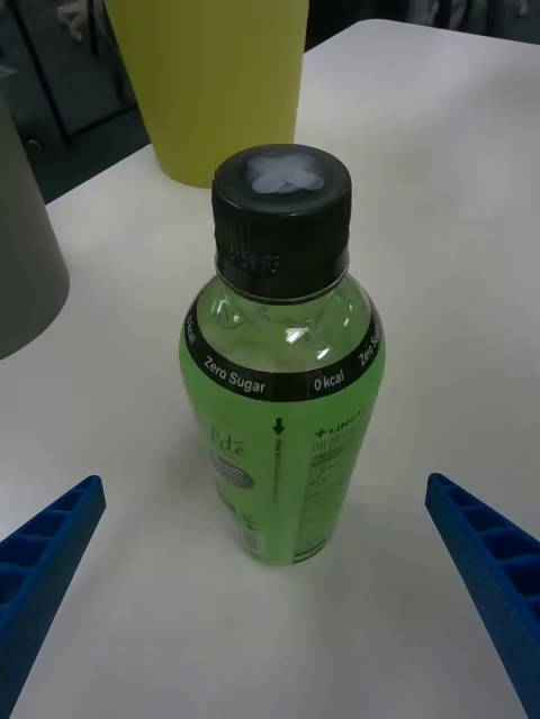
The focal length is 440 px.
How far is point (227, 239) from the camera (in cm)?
9.4
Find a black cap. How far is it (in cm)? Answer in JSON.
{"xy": [275, 223], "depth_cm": 8.6}
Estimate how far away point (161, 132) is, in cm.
44.2
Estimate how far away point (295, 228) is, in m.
0.086
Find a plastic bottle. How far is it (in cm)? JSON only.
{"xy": [281, 371], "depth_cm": 11.0}
